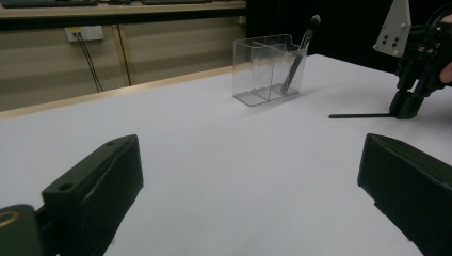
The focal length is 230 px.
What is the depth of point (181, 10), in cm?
121.5
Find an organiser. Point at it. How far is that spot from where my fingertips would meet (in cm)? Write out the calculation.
Where the fingertips would meet: at (246, 143), depth ~ 11.4 cm
Organiser: at (268, 78), depth ~ 39.0 cm
Ahead = object depth - fingertip depth = 39.0 - 11.4 = 27.6 cm
Right of the fingertips ~ 6.0 cm
Down from the fingertips ~ -9.2 cm
Total distance = sqrt(ahead**2 + right**2 + down**2) = sqrt(27.6**2 + 6.0**2 + (-9.2)**2) = 29.7 cm
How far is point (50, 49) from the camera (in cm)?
116.8
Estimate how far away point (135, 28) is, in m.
1.390
